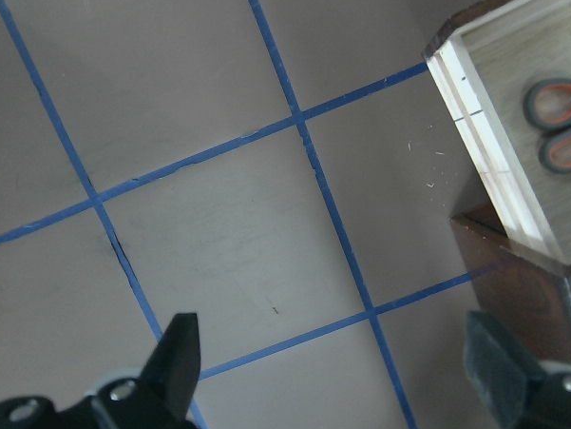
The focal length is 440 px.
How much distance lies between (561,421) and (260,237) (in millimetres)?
417

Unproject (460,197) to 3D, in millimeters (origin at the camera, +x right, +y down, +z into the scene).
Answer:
(195, -19, 485)

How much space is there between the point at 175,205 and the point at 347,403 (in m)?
0.304

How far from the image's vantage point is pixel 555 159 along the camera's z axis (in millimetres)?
362

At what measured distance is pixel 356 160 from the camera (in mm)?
481

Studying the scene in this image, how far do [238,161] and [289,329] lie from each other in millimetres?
200

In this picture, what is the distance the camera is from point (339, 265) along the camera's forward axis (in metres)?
0.497

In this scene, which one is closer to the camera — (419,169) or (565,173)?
(565,173)

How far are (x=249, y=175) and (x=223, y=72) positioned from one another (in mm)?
113

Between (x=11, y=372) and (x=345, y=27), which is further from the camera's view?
(x=11, y=372)

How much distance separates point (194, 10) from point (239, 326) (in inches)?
13.80

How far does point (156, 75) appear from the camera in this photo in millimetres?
475

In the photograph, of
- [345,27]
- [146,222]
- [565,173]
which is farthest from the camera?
[146,222]

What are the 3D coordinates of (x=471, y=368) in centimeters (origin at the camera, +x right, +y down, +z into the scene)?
(5.5, 4.5, 12.9)

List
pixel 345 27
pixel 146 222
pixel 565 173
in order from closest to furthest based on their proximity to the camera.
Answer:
pixel 565 173, pixel 345 27, pixel 146 222

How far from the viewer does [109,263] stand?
0.500 m

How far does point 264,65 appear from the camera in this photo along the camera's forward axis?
47.1 cm

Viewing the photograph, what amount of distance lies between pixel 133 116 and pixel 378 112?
0.875 ft

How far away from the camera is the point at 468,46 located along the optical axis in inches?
13.54

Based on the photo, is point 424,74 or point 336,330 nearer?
point 424,74

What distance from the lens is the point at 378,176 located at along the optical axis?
483 millimetres

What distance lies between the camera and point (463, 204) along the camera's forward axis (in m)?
0.486

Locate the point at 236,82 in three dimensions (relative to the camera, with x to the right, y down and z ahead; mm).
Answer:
(-53, -143, 474)
